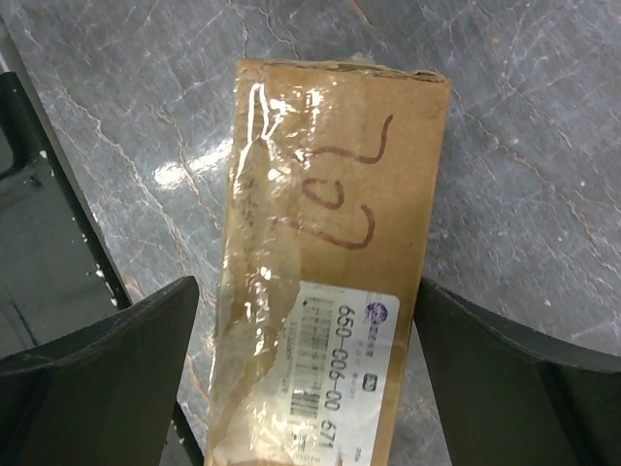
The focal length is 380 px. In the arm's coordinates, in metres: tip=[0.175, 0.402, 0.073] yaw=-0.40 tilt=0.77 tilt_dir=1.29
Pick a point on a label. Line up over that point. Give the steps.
Label: at (335, 345)
Going straight down, the gripper lands at: (304, 286)
Error right in the image ≈ 0.013 m
Error up in the image ≈ -0.018 m
Image right, in the arm's axes = (cos(yaw), sin(yaw)) = (cos(-0.40), sin(-0.40)) = (0.921, -0.389)
Image up, in the arm's axes = (-sin(yaw), cos(yaw)) = (0.389, 0.921)
Move = error right * image right + error up * image up = 0.013 * (0.921, -0.389) + (-0.018) * (0.389, 0.921) = (0.005, -0.022) m
New position = tip + move = (0.175, 0.402) + (0.005, -0.022) = (0.180, 0.380) m
Distance to move = sqrt(0.005^2 + (-0.022)^2) = 0.023 m
Already lined up (within 0.02 m)? 0.023 >= 0.02, so no
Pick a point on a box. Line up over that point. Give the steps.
Box: at (337, 141)
Going straight down, the gripper lands at: (304, 286)
Error right in the image ≈ 0.013 m
Error up in the image ≈ 0.053 m
Image right, in the arm's axes = (cos(yaw), sin(yaw)) = (cos(-0.40), sin(-0.40)) = (0.921, -0.389)
Image up, in the arm's axes = (-sin(yaw), cos(yaw)) = (0.389, 0.921)
Move = error right * image right + error up * image up = 0.013 * (0.921, -0.389) + 0.053 * (0.389, 0.921) = (0.033, 0.044) m
New position = tip + move = (0.175, 0.402) + (0.033, 0.044) = (0.208, 0.446) m
Distance to move = sqrt(0.033^2 + 0.044^2) = 0.055 m
Already lined up (within 0.02 m)? 0.055 >= 0.02, so no
